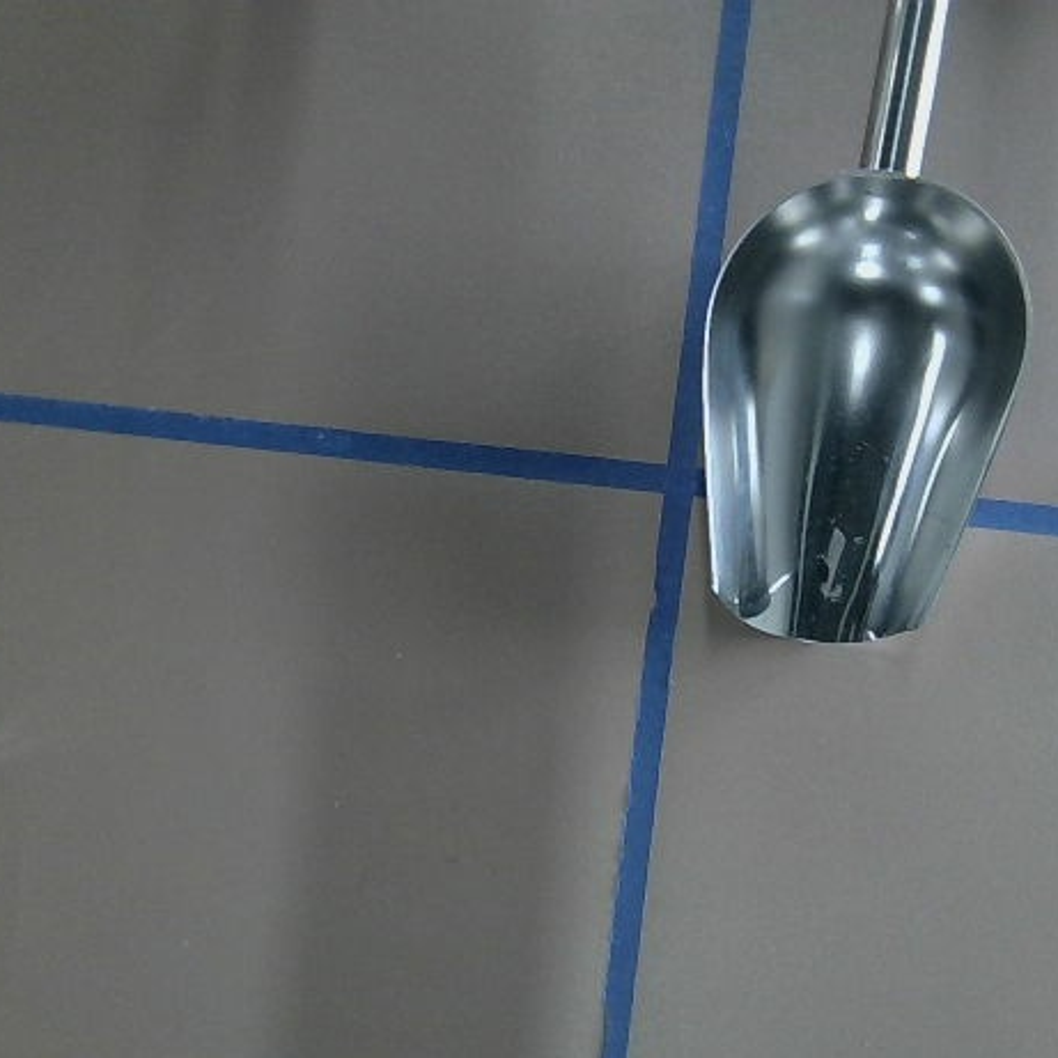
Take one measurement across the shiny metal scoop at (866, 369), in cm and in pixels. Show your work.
Actual size ≈ 16.1 cm
Opposite edges: (866, 125), (866, 641)
Size in pixels = 641 - 125 = 516 px
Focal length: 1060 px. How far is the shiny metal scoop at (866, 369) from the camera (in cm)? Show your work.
Distance = focal length · actual size / size in pixels = 1060 · 16.1 / 516 = 33.1 cm
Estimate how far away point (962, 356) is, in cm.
32.3
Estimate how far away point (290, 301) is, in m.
0.376
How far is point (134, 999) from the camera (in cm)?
37.1
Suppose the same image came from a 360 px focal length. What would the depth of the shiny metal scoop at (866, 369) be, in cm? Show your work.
Distance = focal length · actual size / size in pixels = 360 · 16.1 / 516 = 11.2 cm
